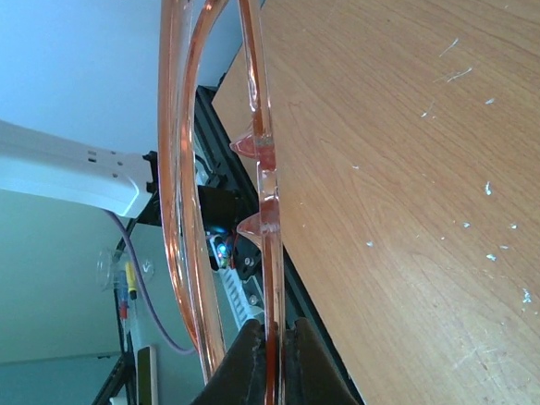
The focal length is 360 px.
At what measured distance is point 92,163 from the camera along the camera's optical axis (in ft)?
1.238

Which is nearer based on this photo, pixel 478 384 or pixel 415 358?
pixel 478 384

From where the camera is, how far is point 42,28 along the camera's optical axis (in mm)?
546

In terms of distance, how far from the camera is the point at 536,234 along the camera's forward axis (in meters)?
0.243

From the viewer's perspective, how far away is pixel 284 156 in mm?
470

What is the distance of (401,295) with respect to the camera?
1.029ft

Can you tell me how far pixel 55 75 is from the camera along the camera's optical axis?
597mm

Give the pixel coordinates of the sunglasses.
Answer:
(263, 164)

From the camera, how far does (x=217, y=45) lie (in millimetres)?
657

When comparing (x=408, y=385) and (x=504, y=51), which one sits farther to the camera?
(x=408, y=385)

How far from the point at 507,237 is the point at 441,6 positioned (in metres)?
0.212

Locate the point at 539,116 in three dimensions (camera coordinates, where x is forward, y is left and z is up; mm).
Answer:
(252, -190, 61)

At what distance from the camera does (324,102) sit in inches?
16.74

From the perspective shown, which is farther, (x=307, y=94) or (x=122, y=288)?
(x=122, y=288)

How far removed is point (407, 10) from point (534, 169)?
20.0 centimetres

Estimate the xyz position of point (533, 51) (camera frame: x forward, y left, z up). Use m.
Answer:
(0.261, -0.191, 0.110)

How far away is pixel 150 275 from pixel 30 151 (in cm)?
45.8

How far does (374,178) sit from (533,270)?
153 mm
